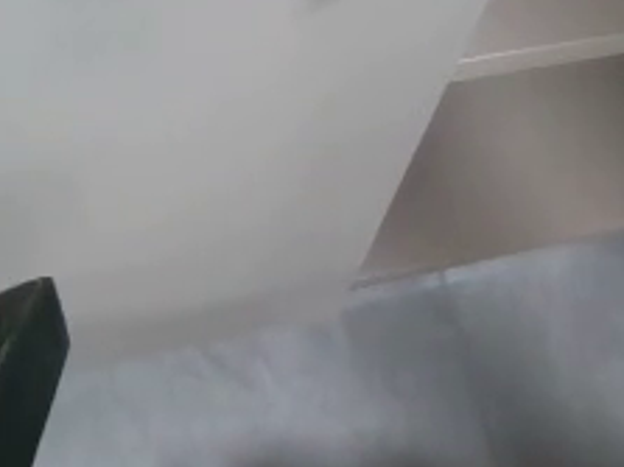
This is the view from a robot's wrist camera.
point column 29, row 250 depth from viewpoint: 40 cm
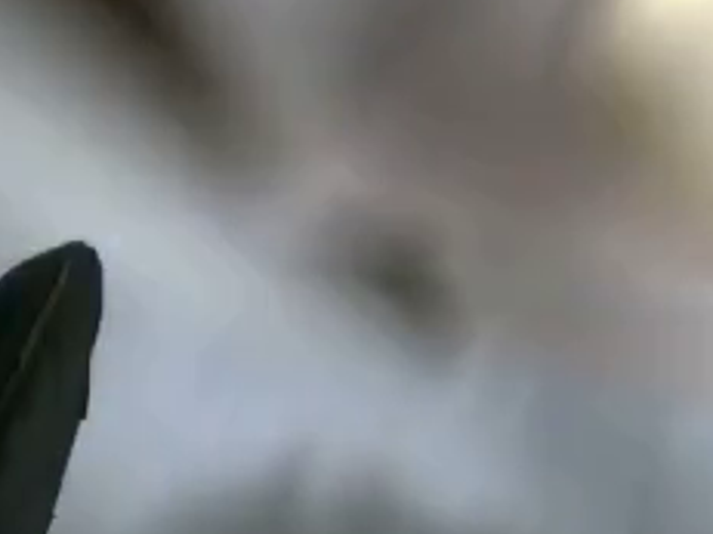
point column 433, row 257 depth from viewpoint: 37 cm
